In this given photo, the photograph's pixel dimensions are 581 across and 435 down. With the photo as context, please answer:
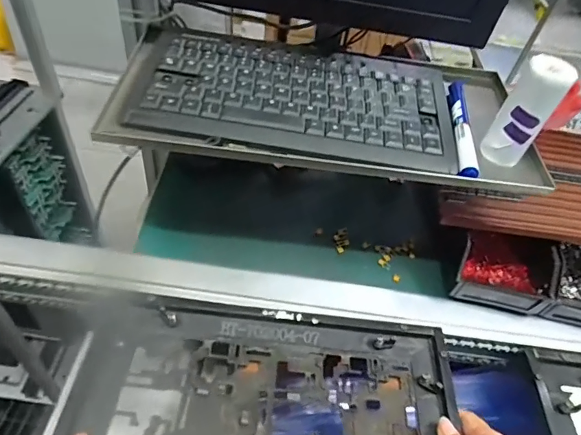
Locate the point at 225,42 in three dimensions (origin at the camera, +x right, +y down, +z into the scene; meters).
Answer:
(-0.067, -0.182, 0.451)

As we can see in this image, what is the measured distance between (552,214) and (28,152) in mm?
753

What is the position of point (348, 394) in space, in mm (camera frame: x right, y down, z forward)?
(53, 161, 393)

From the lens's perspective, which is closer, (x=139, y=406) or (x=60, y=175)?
(x=139, y=406)

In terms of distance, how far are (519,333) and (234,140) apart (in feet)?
1.205

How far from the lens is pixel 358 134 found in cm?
39.1

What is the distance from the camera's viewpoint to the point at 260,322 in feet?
1.408

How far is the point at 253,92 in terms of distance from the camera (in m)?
0.409

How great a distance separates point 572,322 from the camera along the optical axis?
1.544ft

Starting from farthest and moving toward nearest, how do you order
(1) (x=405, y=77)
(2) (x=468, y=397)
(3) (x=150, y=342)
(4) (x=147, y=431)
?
1. (2) (x=468, y=397)
2. (1) (x=405, y=77)
3. (3) (x=150, y=342)
4. (4) (x=147, y=431)

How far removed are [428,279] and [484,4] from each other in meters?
0.283

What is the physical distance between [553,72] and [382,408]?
1.054 feet

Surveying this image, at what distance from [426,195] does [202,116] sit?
0.313 meters

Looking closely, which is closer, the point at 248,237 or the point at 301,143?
the point at 301,143

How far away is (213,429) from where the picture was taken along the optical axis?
1.185ft

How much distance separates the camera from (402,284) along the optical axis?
49.2cm

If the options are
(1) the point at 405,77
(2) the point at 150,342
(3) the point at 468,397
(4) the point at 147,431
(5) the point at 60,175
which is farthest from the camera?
(5) the point at 60,175

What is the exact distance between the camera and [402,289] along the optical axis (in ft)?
1.607

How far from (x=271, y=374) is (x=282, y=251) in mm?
163

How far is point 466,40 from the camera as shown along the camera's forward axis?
425mm

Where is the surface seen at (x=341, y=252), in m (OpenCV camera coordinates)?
(0.060, 0.042, 0.509)

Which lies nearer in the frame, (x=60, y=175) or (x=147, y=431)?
(x=147, y=431)

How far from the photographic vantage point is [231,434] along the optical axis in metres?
0.360
